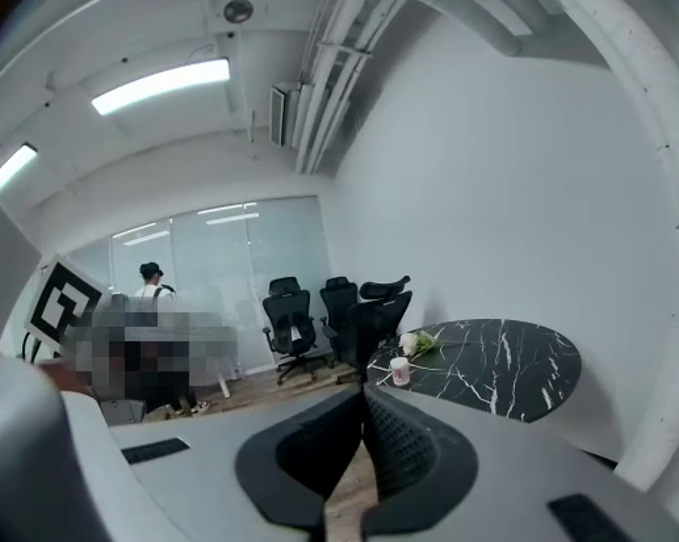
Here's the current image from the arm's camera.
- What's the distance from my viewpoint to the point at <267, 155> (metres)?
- Approx. 2.992 m.
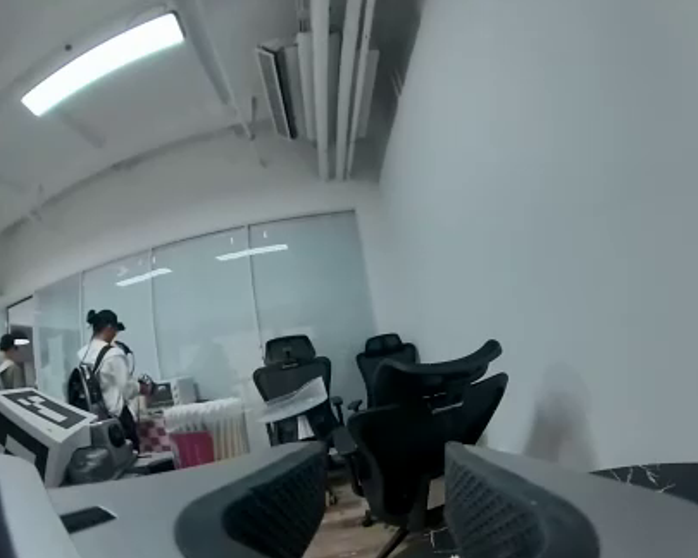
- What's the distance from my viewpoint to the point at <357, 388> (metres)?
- Approx. 2.401 m.
